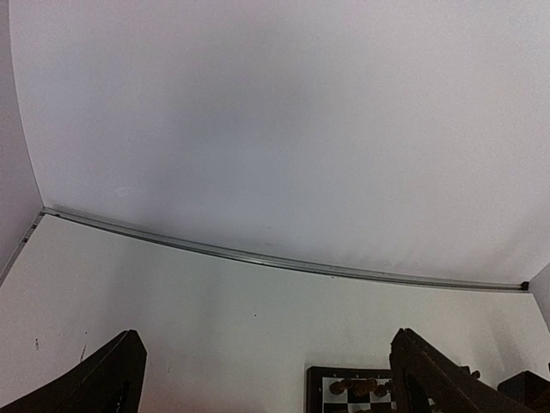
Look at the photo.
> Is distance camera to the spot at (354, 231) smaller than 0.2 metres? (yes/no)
No
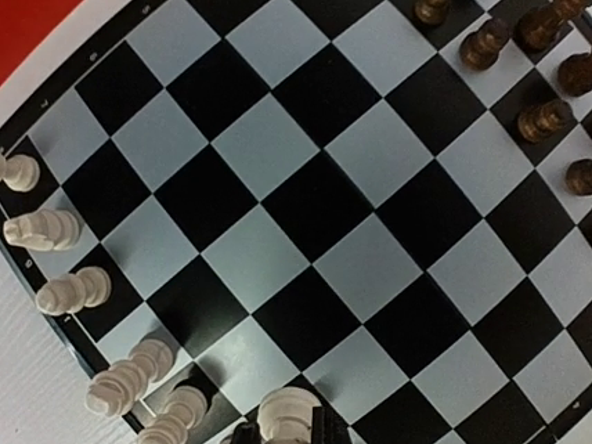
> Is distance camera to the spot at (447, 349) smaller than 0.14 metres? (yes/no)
No
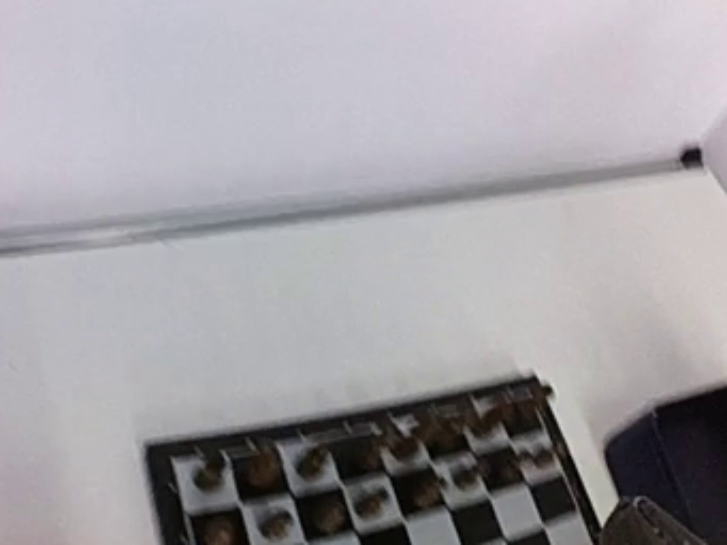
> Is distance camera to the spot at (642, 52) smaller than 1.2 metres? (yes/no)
Yes
